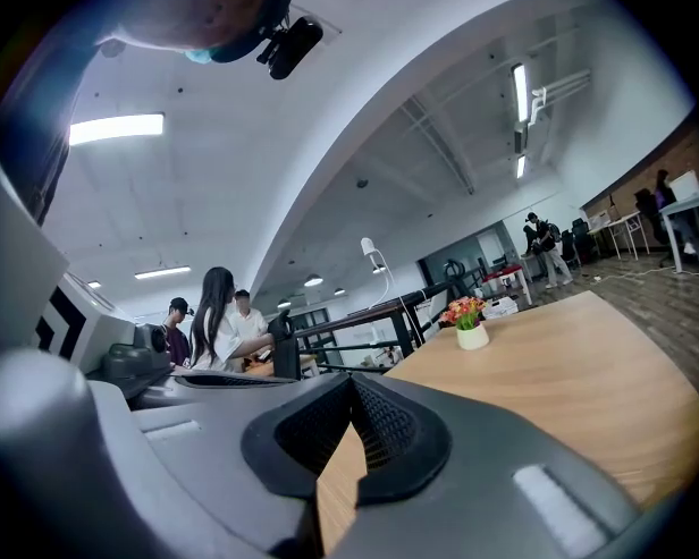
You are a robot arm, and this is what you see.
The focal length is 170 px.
Prompt: From where this photo was taken, how far away is pixel 339,161? Give it in m. Use a full sentence.
Response: Seen from the camera, pixel 339,161 lies at a depth of 1.17 m.

Prompt: So how far away from us is pixel 201,229 in this picture? Give it in m. Use a full sentence.
Response: Pixel 201,229 has a depth from the camera of 2.96 m.

Prompt: i need the depth for pixel 327,176
Give it in m. Use a full sentence.
Response: Looking through the camera, pixel 327,176 is about 1.29 m away.

Prompt: How far is pixel 318,301 from where the picture was taken? Give it in m. Use a full sentence.
Response: In this image, the depth of pixel 318,301 is roughly 5.56 m.

